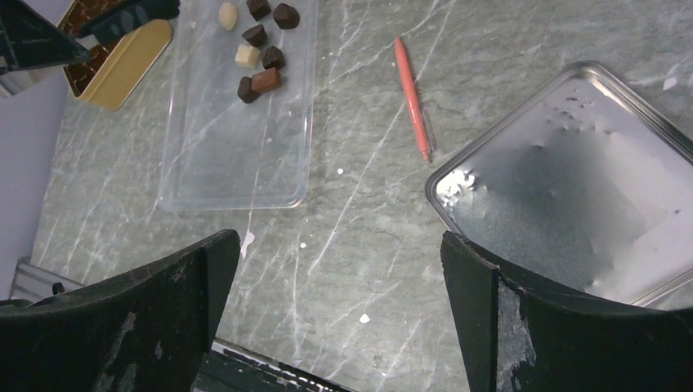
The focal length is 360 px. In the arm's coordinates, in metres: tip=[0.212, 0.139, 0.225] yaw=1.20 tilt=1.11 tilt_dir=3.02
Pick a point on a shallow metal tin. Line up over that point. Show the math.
Shallow metal tin: pixel (564, 191)
Spot straight below the gripper: (448, 249)
Error right in the picture ≈ 0.101 m
Error up in the picture ≈ 0.048 m
Picture right, in the arm's axes = (cos(yaw), sin(yaw)) = (cos(1.20), sin(1.20)) = (0.362, 0.932)
Picture up, in the arm's axes = (-sin(yaw), cos(yaw)) = (-0.932, 0.362)
Move = error right × picture right + error up × picture up = 0.101 × (0.362, 0.932) + 0.048 × (-0.932, 0.362) = (-0.008, 0.112) m
New position = tip + move = (0.212, 0.139) + (-0.008, 0.112) = (0.204, 0.251) m
Length of the move = √((-0.008)² + 0.112²) = 0.112 m
Lined up to begin with (within 0.02 m)? 0.112 ≥ 0.02, so no
